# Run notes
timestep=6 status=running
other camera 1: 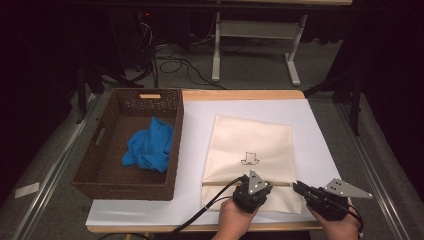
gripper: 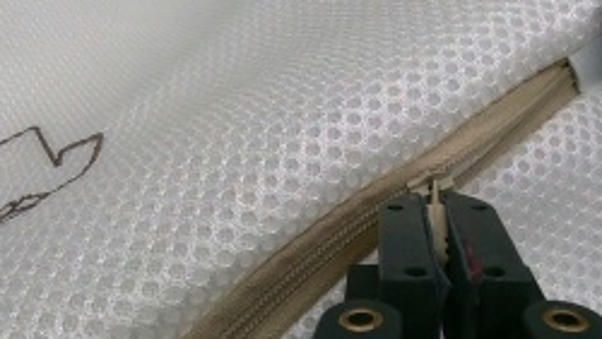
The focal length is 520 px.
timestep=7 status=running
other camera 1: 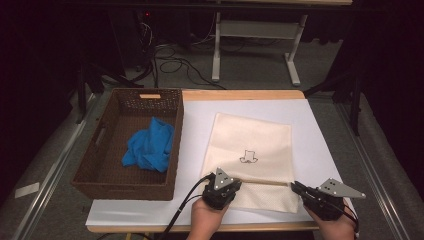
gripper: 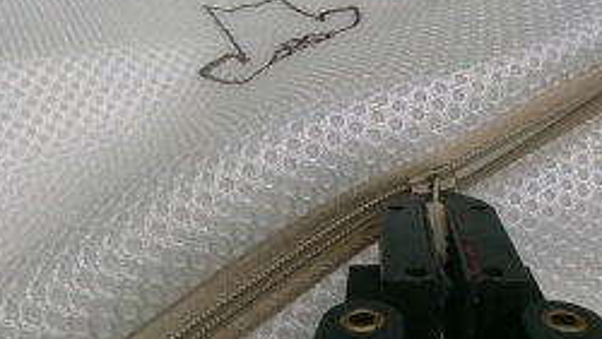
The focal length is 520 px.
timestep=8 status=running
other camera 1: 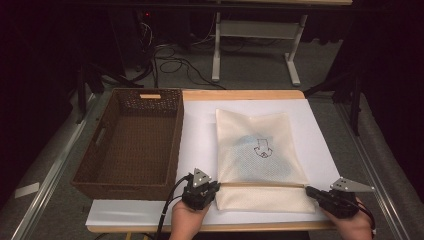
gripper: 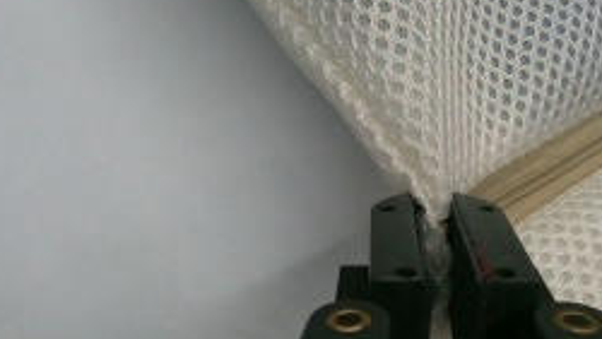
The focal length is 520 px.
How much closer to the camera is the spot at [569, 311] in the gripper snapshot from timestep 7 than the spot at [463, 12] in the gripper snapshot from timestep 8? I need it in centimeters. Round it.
8 cm.
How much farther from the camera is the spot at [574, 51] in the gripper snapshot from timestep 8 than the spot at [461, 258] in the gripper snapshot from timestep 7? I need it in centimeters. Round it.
7 cm.
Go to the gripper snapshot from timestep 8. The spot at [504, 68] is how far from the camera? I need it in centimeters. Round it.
Roughly 14 cm.
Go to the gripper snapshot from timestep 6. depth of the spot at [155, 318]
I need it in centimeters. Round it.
Roughly 12 cm.
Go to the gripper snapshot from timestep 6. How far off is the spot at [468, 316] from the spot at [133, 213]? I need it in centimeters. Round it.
Roughly 9 cm.
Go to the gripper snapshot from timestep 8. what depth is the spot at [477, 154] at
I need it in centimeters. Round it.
Roughly 13 cm.
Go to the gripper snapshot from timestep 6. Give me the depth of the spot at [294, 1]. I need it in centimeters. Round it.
Roughly 20 cm.
